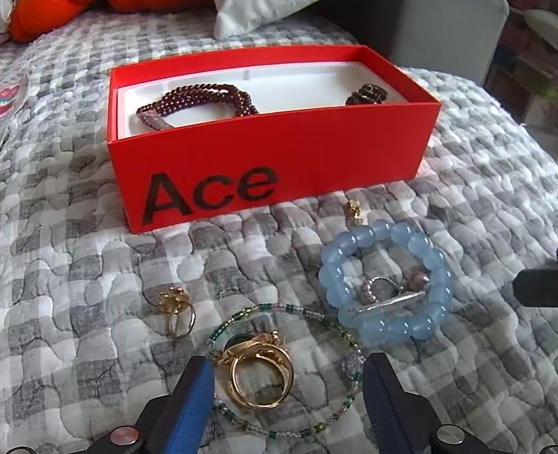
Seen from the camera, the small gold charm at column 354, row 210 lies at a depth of 207 millimetres.
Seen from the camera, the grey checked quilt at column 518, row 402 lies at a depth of 129 millimetres.
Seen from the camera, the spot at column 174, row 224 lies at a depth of 193 millimetres.
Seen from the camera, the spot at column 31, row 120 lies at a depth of 275 millimetres.
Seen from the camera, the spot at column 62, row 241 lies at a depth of 177 millimetres.
